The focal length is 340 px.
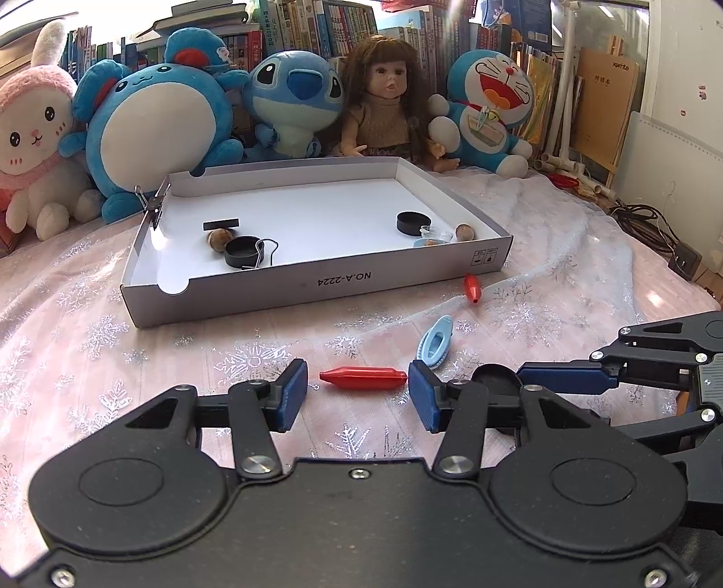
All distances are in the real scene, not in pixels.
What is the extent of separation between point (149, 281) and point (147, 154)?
0.194 metres

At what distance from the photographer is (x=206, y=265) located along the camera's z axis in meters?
0.249

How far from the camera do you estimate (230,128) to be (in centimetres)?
37.9

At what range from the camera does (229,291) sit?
0.196 meters

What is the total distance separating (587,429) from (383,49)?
493 millimetres

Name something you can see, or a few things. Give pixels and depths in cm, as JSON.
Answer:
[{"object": "doll", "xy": [388, 99], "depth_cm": 45.0}, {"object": "red spindle-shaped float", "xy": [361, 377], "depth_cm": 16.6}, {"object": "shallow grey box", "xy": [316, 282], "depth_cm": 21.6}, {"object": "blue hair clip", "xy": [434, 341], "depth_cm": 19.6}]

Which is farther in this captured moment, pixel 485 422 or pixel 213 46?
pixel 213 46

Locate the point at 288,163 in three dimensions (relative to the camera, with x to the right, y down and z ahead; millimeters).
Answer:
(-85, -145, 380)

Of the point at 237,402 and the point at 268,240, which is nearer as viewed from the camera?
the point at 237,402

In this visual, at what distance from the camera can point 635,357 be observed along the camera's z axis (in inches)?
4.93

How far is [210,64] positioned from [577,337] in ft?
1.668

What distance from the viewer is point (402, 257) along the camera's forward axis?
22.9cm

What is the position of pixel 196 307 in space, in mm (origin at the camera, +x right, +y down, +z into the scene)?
(-103, 14, 194)

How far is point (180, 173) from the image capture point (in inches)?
13.20

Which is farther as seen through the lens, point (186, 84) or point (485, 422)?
point (186, 84)

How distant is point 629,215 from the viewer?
46.4 cm

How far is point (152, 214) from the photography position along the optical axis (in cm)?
25.5

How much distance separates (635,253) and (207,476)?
506mm
